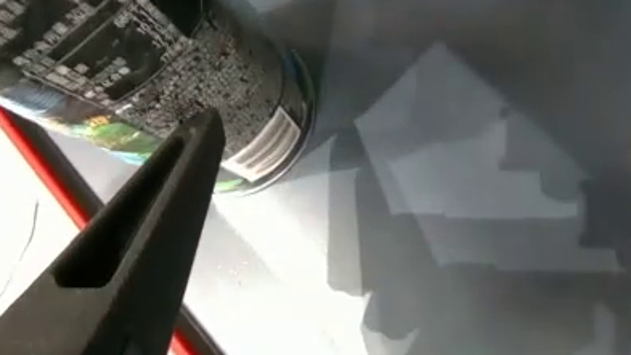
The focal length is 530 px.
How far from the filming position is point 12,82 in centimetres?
10.7

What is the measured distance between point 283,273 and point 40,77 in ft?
0.408

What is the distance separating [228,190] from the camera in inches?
8.46

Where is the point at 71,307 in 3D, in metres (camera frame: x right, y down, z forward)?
(-0.032, 0.017, 0.077)

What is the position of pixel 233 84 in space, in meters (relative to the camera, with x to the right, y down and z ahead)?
(-0.022, -0.026, 0.152)

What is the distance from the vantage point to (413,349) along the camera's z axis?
19.5cm

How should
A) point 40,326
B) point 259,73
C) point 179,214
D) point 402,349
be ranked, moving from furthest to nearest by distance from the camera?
point 402,349 → point 259,73 → point 179,214 → point 40,326

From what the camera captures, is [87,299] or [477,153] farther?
[477,153]

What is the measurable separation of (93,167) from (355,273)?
0.119 m

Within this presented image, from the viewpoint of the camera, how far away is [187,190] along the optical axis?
10.5 cm

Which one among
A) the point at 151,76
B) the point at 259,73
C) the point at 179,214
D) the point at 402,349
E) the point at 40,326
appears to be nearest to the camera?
the point at 40,326

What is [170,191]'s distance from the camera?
0.098 m

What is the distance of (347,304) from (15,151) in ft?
0.519

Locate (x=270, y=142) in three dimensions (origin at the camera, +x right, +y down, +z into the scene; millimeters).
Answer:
(-15, -12, 186)

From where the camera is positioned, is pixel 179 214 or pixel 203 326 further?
pixel 203 326

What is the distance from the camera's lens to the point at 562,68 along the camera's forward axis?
0.678ft

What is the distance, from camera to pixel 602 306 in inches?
7.28

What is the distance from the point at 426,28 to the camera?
22.2cm

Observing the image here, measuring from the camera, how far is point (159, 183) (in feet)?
0.339

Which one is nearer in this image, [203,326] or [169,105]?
[169,105]

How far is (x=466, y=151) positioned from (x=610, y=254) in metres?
0.068

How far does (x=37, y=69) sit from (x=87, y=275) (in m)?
0.044
